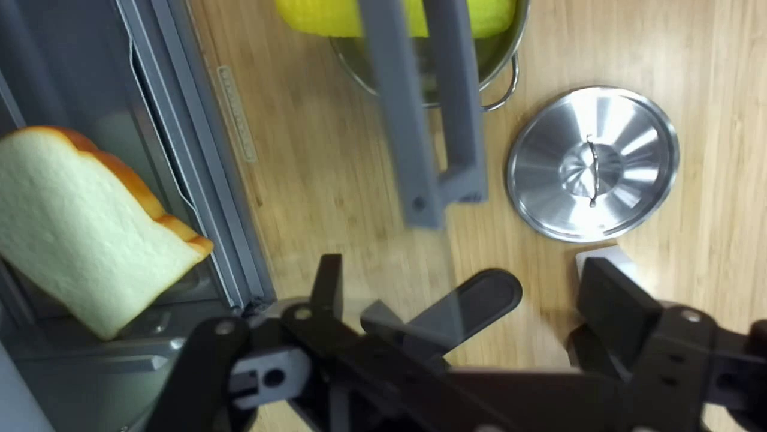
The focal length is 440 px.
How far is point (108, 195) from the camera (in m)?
0.272
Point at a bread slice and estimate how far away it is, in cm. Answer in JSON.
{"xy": [94, 242], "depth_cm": 28.5}
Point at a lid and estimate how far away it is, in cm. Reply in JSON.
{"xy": [595, 152], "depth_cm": 32.1}
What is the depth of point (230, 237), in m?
0.308
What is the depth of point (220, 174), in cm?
30.3
